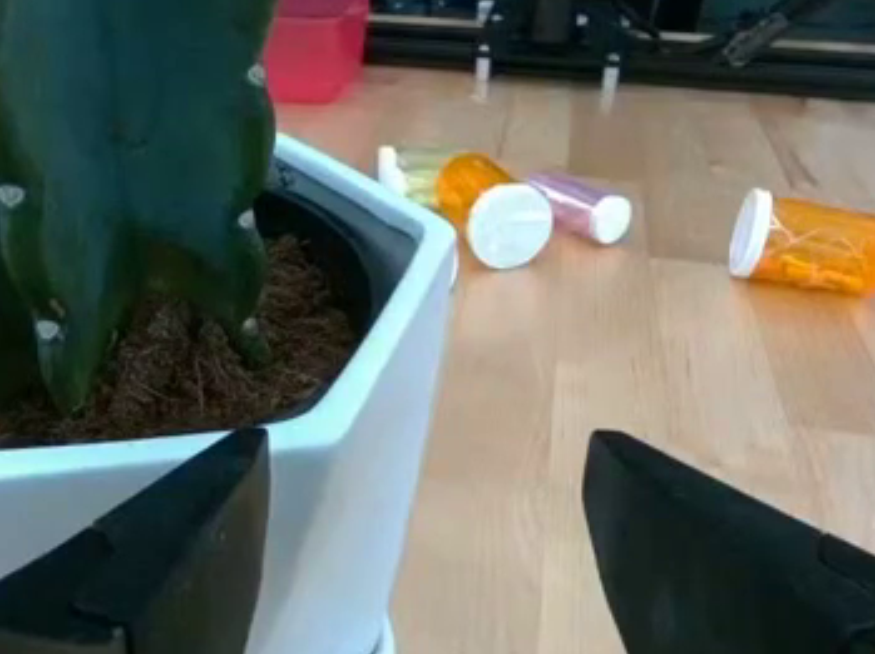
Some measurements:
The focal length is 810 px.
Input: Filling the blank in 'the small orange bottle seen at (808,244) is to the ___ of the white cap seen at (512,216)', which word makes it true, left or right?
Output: right
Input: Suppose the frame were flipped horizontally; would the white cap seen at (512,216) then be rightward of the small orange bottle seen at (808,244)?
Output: yes
